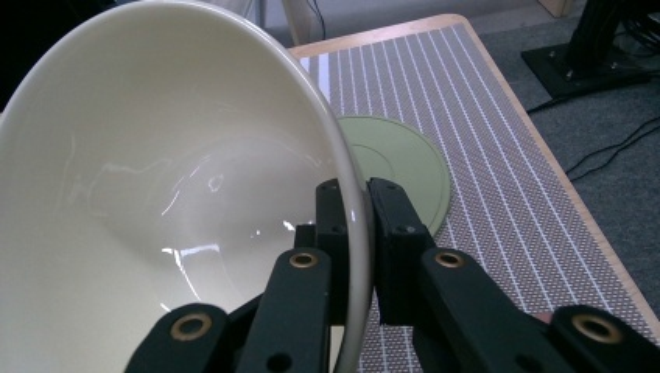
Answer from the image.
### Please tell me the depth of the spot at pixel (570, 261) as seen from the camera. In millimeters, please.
about 189 millimeters

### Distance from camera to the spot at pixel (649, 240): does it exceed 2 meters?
no

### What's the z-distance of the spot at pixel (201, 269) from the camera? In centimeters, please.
about 17.3 centimeters

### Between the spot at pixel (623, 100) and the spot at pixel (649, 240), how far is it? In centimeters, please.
about 54.0 centimeters

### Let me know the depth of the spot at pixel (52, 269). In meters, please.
about 0.157 meters

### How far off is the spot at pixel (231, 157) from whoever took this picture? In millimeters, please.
about 173 millimeters

